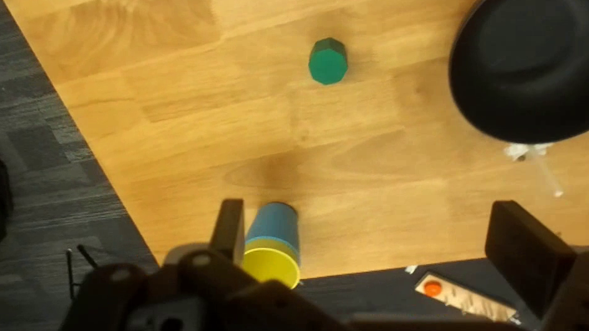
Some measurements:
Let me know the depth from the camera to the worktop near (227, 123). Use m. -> approximately 0.560 m
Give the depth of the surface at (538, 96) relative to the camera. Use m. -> approximately 0.489 m
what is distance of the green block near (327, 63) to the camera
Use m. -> approximately 0.460 m
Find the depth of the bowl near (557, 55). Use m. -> approximately 0.472 m
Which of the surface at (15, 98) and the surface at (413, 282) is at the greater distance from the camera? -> the surface at (413, 282)
